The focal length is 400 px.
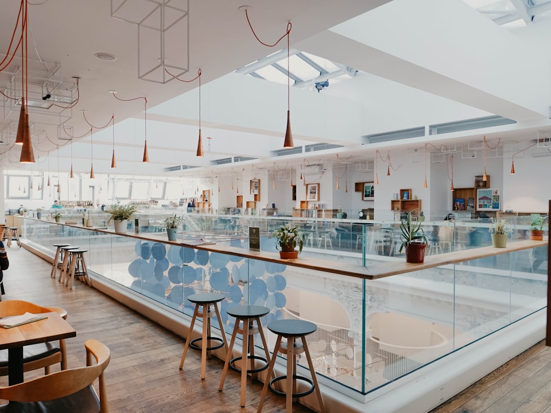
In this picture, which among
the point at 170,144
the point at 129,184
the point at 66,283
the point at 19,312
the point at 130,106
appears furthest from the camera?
the point at 129,184

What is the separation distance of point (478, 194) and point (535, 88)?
212 inches

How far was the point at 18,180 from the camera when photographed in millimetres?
21525

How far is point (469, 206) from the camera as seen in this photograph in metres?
13.4

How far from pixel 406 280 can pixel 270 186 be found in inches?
663

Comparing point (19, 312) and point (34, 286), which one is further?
point (34, 286)

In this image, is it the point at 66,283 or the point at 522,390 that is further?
the point at 66,283

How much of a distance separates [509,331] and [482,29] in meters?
4.88

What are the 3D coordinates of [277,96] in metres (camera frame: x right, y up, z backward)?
(0.05, 2.72, -9.91)

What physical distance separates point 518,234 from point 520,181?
7.28m

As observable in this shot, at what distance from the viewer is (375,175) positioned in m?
13.9

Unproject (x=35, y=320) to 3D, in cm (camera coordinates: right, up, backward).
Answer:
(-153, -73, -251)

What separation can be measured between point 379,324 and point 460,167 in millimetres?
11885

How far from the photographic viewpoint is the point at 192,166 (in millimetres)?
18910

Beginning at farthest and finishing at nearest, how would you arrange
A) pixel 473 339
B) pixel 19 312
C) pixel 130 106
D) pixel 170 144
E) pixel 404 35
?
pixel 170 144, pixel 130 106, pixel 404 35, pixel 473 339, pixel 19 312

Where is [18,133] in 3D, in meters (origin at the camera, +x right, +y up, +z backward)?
(-1.47, 0.41, -2.24)

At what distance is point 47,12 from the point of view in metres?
3.09

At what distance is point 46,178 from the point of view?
22604 millimetres

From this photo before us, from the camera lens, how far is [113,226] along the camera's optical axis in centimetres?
736

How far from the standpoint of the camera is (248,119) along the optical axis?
921 centimetres

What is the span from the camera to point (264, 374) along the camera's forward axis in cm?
335

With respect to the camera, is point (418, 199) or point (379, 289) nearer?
point (379, 289)

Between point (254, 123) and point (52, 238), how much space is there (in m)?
6.19
